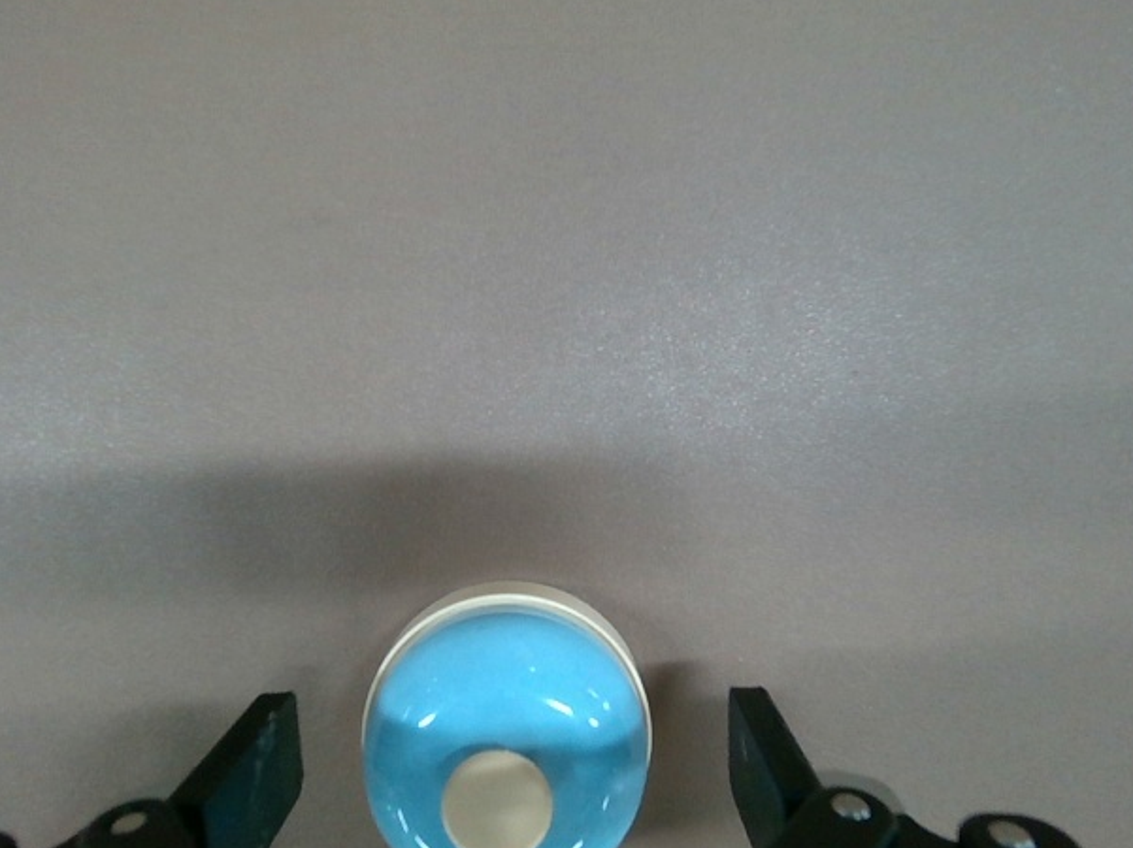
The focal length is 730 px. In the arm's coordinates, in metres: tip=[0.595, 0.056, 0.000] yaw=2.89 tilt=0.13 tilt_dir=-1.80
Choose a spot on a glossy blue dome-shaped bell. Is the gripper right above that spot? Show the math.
Glossy blue dome-shaped bell: at (506, 732)
Spot straight below the gripper: (514, 703)
Gap right in the picture ≈ 0.001 m
Gap up in the picture ≈ 0.005 m, ignoring height (the point only appears below the landing spot because of the viewpoint)
Picture right, in the arm's axes = (cos(yaw), sin(yaw)) = (cos(2.89), sin(2.89)) = (-0.969, 0.249)
Picture up, in the arm's axes = (-sin(yaw), cos(yaw)) = (-0.249, -0.969)
Move = gap right × picture right + gap up × picture up = 0.001 × (-0.969, 0.249) + 0.005 × (-0.249, -0.969) = (-0.002, -0.005) m
Goal = tip + move = (0.595, 0.056) + (-0.002, -0.005) = (0.593, 0.051) m
Length of the move = √((-0.002)² + (-0.005)²) = 0.005 m
Lined up (within 0.02 m)? 0.005 < 0.02, so yes
